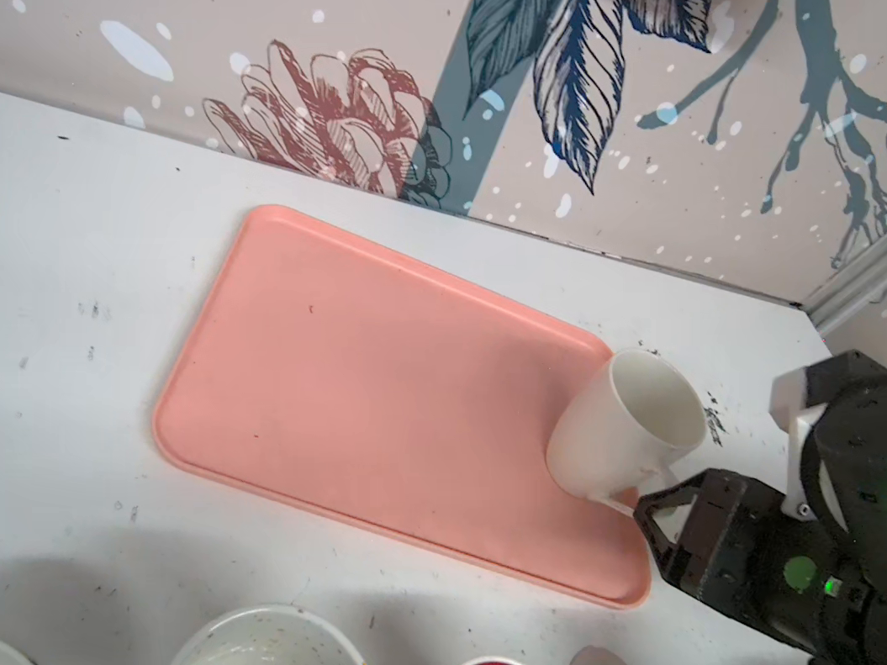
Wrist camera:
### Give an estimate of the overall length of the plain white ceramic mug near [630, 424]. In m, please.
0.116

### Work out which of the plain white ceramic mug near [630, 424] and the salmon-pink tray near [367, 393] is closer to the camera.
plain white ceramic mug

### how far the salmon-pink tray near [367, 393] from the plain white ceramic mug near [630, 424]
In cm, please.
19.2

